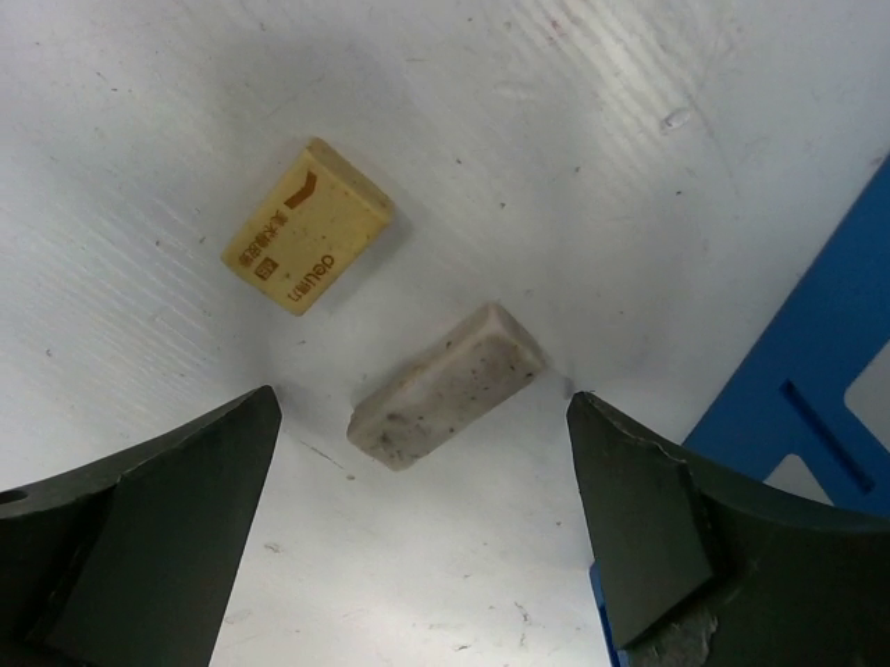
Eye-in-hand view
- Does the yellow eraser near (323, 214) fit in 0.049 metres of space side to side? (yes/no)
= yes
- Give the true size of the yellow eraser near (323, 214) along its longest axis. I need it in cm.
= 3.3
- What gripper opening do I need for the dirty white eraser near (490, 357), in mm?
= 22
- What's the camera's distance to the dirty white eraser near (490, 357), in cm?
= 13.4
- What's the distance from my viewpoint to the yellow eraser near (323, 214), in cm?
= 11.0
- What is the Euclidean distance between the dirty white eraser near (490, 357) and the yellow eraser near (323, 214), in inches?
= 2.1
